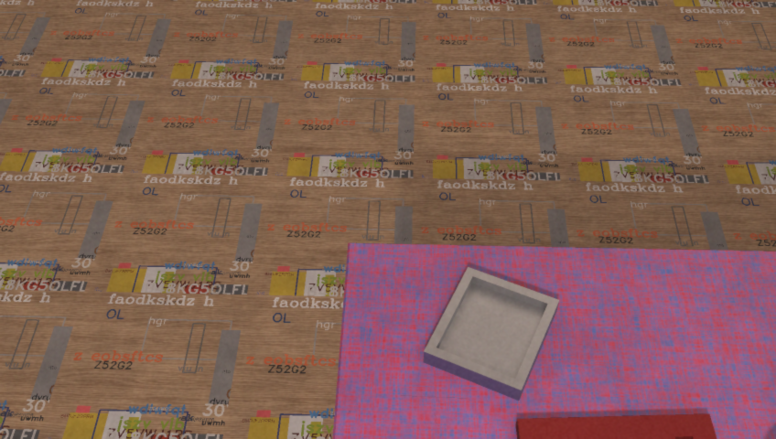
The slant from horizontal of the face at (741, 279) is 0°.
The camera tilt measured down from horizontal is 49°.
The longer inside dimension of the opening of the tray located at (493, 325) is 3 inches.
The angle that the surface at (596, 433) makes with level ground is 0°.
